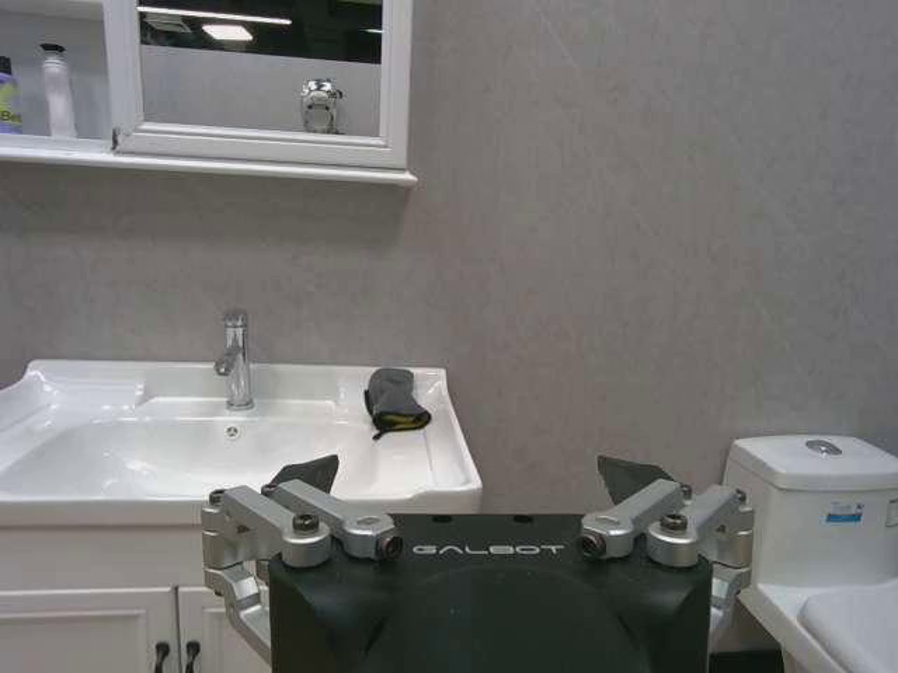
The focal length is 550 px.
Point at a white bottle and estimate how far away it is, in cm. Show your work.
Location: (58, 83)
Edge pixels: (53, 44), (63, 136)
Size in pixels = sqrt((63 - 53)^2 + (136 - 44)^2) = 93 px
Real size: about 13.9 cm
Distance from the camera = focal length * real size / size in pixels = 550 * 13.9 / 93 = 82.2 cm
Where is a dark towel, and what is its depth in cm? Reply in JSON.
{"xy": [394, 410], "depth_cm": 95.9}
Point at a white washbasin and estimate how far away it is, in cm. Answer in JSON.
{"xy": [110, 442], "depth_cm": 91.1}
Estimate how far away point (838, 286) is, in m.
1.124
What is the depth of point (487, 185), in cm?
102.6
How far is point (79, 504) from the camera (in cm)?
62.8
